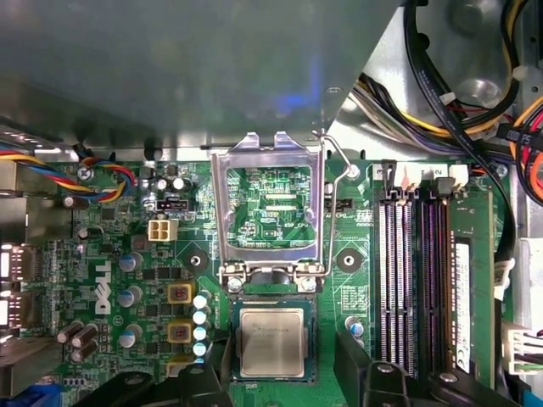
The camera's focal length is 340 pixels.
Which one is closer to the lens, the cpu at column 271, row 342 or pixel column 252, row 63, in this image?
pixel column 252, row 63
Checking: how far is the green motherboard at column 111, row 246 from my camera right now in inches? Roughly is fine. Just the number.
7
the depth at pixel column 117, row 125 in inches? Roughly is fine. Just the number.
5
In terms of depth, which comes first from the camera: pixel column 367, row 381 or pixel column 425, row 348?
pixel column 367, row 381
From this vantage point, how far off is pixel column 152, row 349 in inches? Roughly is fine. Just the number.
6
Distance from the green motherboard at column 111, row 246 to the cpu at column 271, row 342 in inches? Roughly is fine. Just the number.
4
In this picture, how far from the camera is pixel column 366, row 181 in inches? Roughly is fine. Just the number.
7
